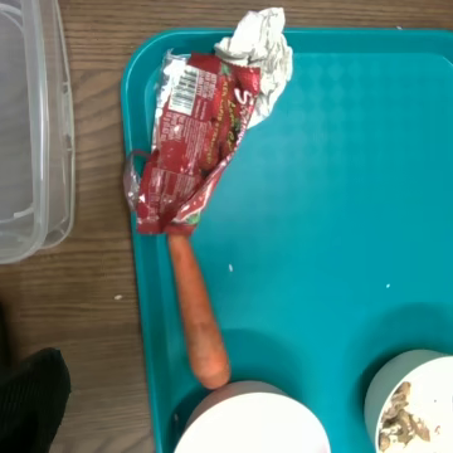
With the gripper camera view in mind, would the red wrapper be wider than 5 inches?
no

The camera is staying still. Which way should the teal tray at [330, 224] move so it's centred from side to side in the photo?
left

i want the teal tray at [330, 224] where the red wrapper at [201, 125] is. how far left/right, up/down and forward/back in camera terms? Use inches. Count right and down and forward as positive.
(-4.0, -2.8, -2.0)

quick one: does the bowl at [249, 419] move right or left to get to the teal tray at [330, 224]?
right

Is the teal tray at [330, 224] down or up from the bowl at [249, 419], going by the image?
up

